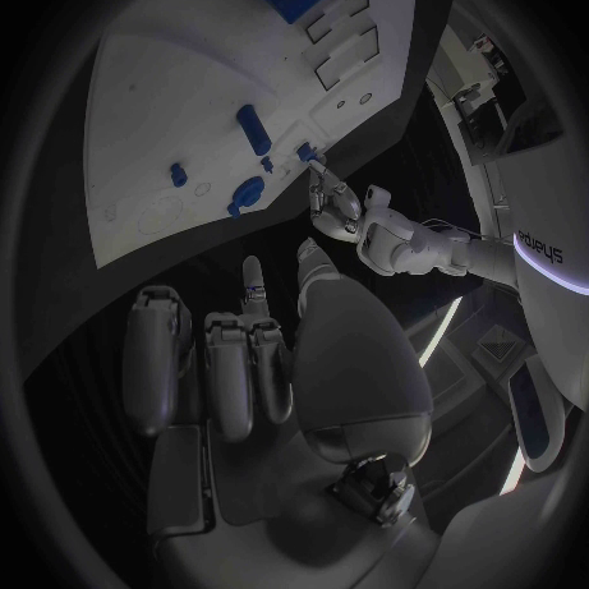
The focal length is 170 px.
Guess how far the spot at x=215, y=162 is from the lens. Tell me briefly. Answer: The range from the camera to the spot at x=215, y=162 is 0.154 metres.
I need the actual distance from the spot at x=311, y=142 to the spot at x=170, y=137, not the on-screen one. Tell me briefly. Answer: Measured in 3D, the distance from the spot at x=311, y=142 to the spot at x=170, y=137 is 0.224 metres.
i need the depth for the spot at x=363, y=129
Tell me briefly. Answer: The camera is separated from the spot at x=363, y=129 by 0.301 metres.
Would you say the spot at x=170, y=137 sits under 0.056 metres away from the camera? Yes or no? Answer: no
